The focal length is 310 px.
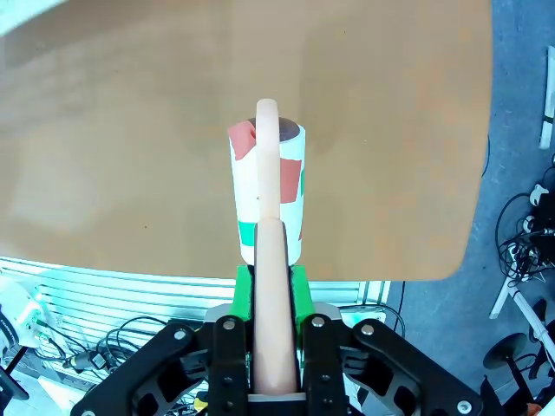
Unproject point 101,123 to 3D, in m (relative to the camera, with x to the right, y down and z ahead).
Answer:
(-0.239, -0.122, 0.367)

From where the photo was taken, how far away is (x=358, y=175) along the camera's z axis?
37.0 cm

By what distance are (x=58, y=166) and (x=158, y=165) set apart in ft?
0.598

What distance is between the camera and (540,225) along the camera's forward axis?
0.839 meters

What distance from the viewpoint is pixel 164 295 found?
1.920ft

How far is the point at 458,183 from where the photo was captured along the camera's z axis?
362 millimetres

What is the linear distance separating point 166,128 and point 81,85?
15.0 cm

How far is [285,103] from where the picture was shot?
0.343 meters

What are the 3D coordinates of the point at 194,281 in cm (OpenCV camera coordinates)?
(-15.6, 12.6, 56.8)

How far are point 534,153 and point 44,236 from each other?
1.363m

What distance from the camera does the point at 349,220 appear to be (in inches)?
15.51

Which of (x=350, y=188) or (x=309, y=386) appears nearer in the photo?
(x=309, y=386)

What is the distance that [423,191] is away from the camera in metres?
0.371

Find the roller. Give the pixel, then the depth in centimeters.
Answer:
(267,195), 17.1 centimeters

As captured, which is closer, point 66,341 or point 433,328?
point 66,341

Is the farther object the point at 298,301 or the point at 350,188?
the point at 350,188

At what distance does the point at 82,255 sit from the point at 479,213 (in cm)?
110.0

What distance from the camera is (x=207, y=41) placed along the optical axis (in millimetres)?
320
